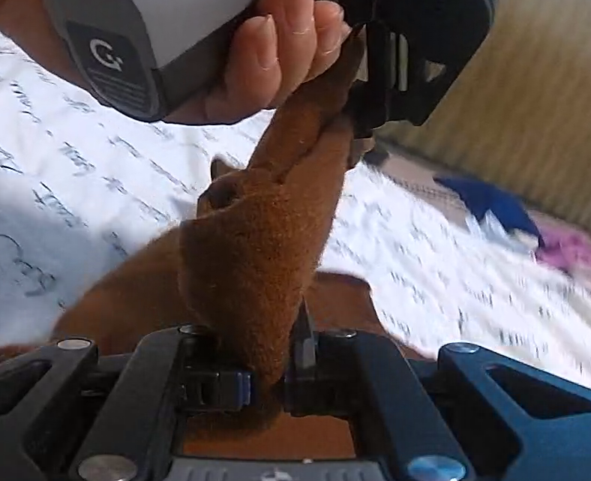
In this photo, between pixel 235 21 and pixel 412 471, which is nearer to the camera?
pixel 412 471

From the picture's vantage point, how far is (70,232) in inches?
13.06

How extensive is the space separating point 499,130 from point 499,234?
27.57 inches

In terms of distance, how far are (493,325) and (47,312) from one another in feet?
1.30

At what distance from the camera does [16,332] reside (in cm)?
23.8

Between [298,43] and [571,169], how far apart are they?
6.177 feet

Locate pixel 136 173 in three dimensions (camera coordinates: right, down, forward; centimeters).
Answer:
(-13.1, -5.4, 44.7)

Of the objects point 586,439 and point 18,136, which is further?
point 18,136

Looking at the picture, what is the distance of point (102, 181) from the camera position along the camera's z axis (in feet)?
1.34

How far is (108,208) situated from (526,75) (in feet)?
4.87

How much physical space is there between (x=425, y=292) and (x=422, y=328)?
6.2cm

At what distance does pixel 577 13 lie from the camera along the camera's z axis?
4.814 ft

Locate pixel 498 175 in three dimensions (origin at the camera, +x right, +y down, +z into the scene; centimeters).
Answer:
(64.0, -19.1, 166.8)

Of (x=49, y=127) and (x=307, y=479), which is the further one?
(x=49, y=127)

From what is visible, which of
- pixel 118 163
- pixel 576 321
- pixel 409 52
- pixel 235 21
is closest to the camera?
pixel 235 21

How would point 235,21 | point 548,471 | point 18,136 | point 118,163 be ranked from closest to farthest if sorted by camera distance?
point 548,471
point 235,21
point 18,136
point 118,163

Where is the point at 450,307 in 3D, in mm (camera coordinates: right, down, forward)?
(144, 64, 504)

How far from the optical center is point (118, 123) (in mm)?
506

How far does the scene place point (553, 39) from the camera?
1483 millimetres

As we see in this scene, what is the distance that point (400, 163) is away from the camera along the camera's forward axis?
132.3cm

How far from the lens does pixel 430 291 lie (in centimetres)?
51.5

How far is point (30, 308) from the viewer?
0.841 ft

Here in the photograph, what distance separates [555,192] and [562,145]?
173 millimetres
